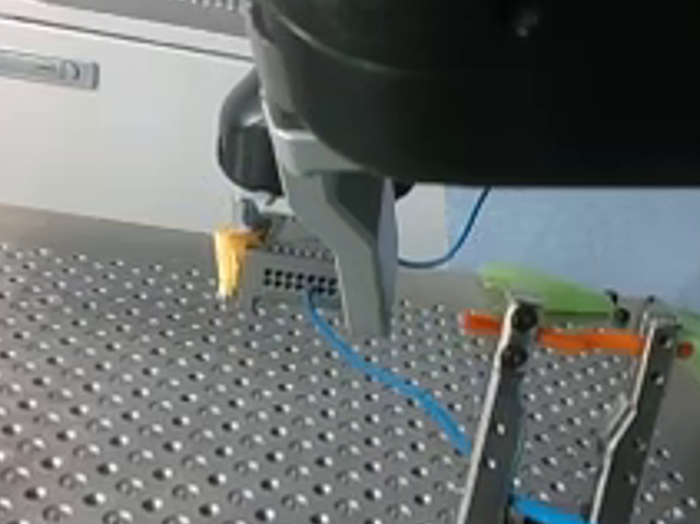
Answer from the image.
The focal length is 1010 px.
Depth check: is the spot at pixel 194,117 in front of the post at 495,469 from the camera's point of view?
no
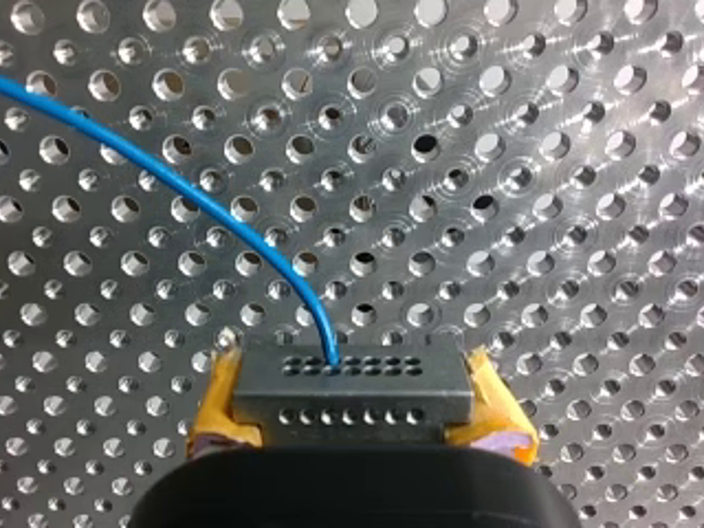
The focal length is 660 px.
Depth check: is the spot at pixel 236,179 in front of the grey connector at 353,381 from the camera's point of view?
no
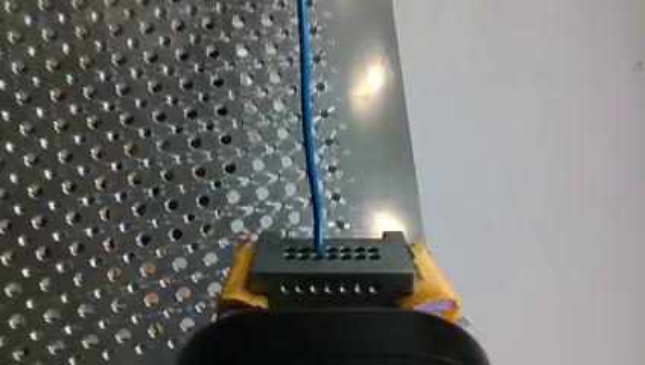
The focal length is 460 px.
Depth check: is the spot at pixel 266,73 in front of the black connector at 330,272 from the camera's point of view?
no
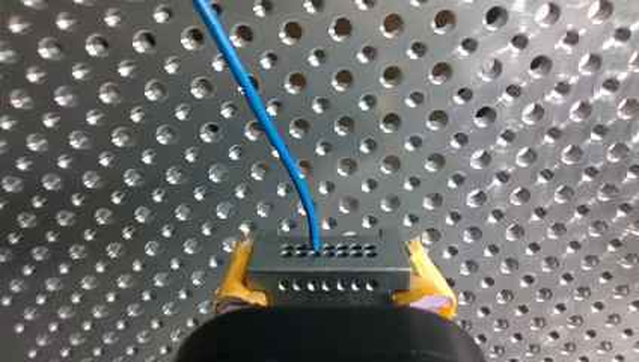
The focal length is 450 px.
Depth check: is the spot at pixel 531,118 in front of the grey connector at 329,267 from the camera's point of view?
no
